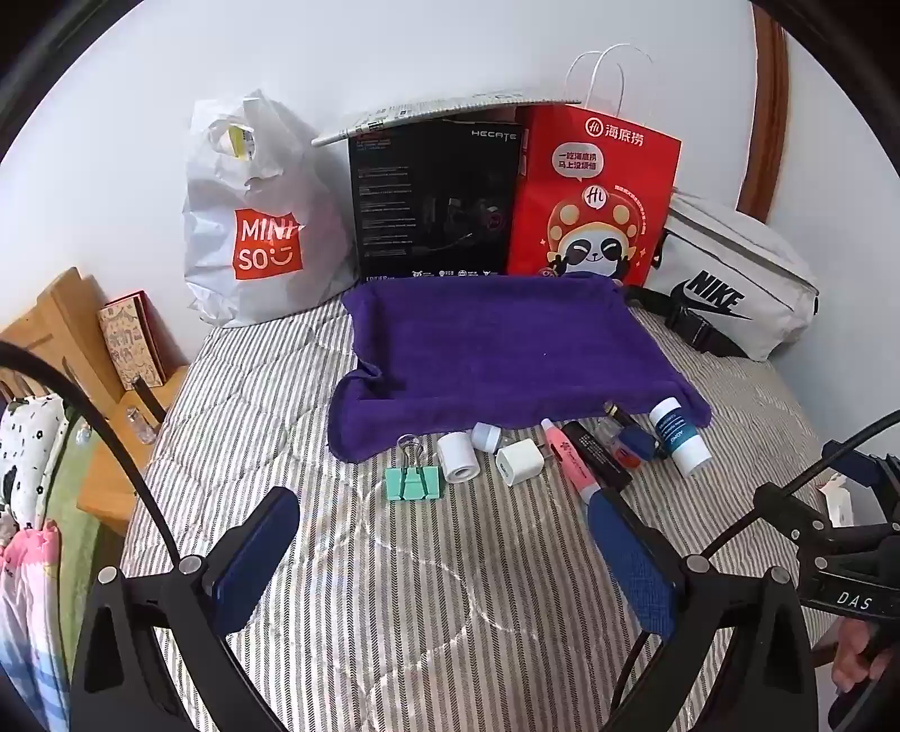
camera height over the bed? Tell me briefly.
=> The camera is 248 millimetres above the bed.
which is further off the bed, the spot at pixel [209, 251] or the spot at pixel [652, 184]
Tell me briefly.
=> The one that's higher is the spot at pixel [652, 184].
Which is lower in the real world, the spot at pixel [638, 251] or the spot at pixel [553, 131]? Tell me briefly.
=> The one that's lower is the spot at pixel [638, 251].
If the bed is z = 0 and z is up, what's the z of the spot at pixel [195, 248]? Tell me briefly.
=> The spot at pixel [195, 248] is 133 millimetres above the bed.
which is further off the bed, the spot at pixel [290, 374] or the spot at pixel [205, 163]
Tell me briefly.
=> The one that's higher is the spot at pixel [205, 163].
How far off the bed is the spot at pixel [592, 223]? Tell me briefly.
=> Relative to the bed, the height of the spot at pixel [592, 223] is 118 millimetres.
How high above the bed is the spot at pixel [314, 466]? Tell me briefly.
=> The spot at pixel [314, 466] is 0 millimetres above the bed.
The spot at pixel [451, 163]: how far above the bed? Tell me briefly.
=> Measured up from the bed, the spot at pixel [451, 163] is at 180 millimetres.
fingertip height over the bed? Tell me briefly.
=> To bring its tips level with the bed, the hand must descend 130 millimetres.
